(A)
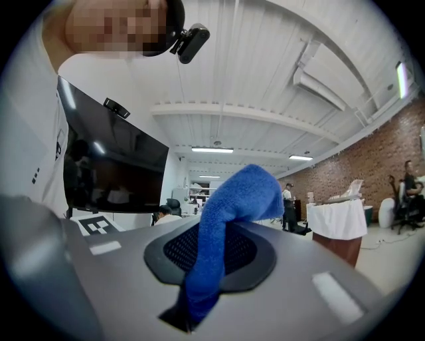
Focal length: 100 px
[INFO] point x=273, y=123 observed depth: 6.9 feet
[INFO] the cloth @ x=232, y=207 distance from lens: 0.3 feet
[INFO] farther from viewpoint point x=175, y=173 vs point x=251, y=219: point x=175, y=173
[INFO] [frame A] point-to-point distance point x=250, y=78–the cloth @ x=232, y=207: 6.3 feet
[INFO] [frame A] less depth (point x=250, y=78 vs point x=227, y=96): point x=250, y=78
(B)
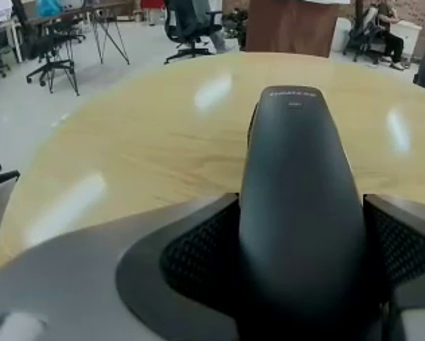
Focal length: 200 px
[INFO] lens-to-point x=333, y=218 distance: 0.3 feet
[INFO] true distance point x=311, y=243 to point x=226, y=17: 13.9 feet
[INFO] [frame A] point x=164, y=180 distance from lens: 8.4 feet
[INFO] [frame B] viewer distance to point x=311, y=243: 0.3 feet
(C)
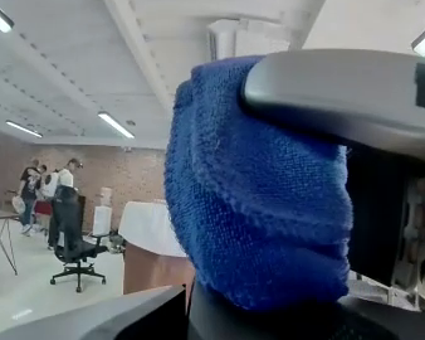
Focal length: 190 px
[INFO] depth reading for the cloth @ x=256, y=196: 0.2 feet
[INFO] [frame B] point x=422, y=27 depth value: 5.4 feet
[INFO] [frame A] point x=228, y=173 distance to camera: 15.3 feet
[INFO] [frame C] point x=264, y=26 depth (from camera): 4.9 feet
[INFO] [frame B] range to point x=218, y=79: 1.0 feet
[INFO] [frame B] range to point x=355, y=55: 7.5 feet
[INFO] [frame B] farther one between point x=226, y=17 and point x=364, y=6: point x=226, y=17
